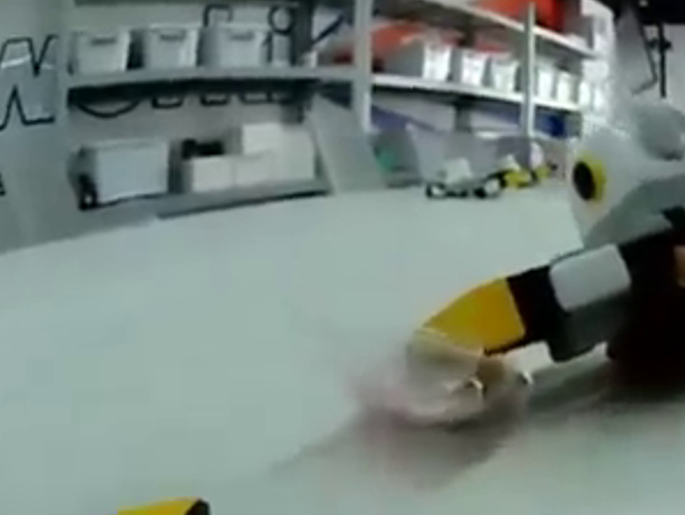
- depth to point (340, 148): 178cm
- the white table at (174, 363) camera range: 33cm
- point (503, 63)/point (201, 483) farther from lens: point (503, 63)
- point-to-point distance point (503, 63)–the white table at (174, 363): 347cm
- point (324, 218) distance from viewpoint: 95cm
